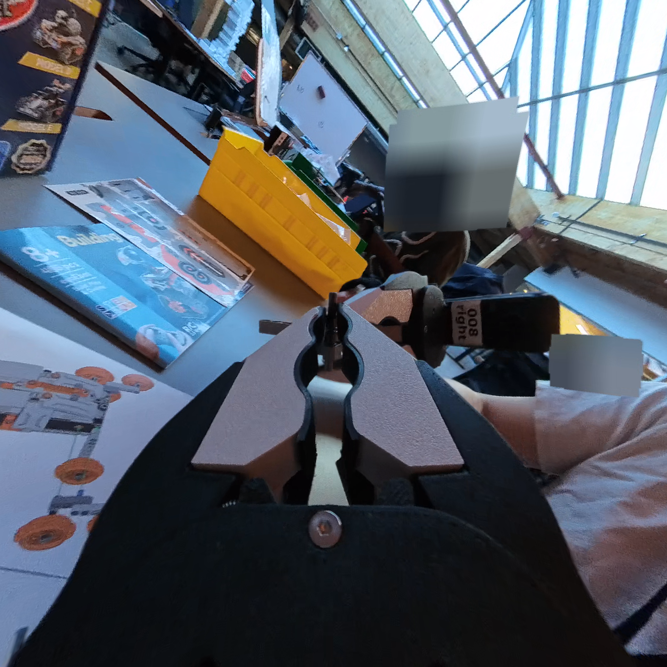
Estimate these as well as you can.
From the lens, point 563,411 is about 35.7 centimeters away.
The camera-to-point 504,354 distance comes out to 177.8 centimeters.
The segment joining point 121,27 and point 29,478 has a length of 633.5 centimeters.
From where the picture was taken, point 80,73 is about 20.1 centimeters away.
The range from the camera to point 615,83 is 434.7 centimeters.
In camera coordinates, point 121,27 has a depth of 385.6 centimeters.
